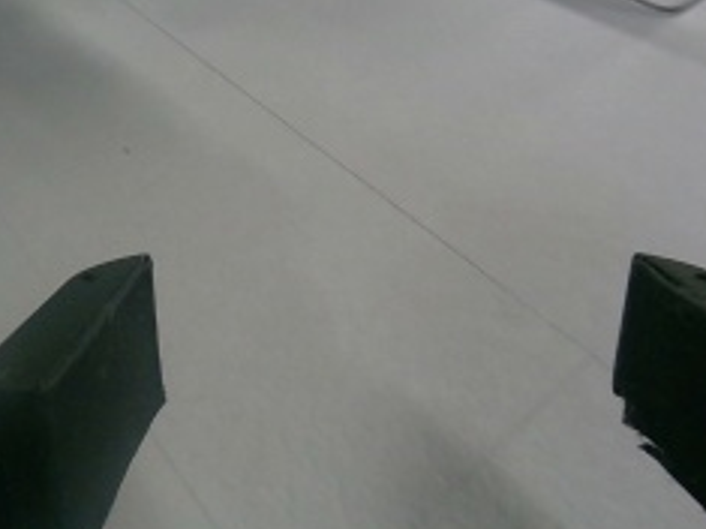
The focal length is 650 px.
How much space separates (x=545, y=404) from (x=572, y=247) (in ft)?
0.16

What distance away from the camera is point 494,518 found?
0.14 m

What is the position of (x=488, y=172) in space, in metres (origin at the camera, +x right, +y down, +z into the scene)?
(0.041, -0.028, 0.200)

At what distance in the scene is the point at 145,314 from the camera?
0.09m

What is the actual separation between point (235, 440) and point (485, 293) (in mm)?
74

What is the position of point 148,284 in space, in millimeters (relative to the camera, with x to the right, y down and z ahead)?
(-30, 3, 94)

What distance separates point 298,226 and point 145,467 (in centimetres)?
7.9

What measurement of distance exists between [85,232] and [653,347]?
163 mm

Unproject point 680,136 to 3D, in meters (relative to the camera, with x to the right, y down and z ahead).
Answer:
(0.101, -0.039, 0.203)

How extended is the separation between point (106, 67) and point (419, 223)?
0.14m

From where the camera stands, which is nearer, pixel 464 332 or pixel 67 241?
pixel 464 332

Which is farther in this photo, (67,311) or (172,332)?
(172,332)

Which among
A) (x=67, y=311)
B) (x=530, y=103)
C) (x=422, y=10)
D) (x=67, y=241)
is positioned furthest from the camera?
(x=422, y=10)

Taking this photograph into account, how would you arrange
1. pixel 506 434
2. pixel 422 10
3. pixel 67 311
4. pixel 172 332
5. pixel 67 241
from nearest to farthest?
1. pixel 67 311
2. pixel 506 434
3. pixel 172 332
4. pixel 67 241
5. pixel 422 10

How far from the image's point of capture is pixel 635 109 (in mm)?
212

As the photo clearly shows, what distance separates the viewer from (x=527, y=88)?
22.2cm

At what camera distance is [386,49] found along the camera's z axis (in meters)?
0.24

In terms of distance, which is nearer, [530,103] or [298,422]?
[298,422]

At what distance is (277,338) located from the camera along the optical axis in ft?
0.55

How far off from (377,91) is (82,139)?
0.10 metres

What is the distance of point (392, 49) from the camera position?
0.24m

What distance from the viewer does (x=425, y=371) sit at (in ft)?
0.53

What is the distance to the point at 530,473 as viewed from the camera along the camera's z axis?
143 millimetres
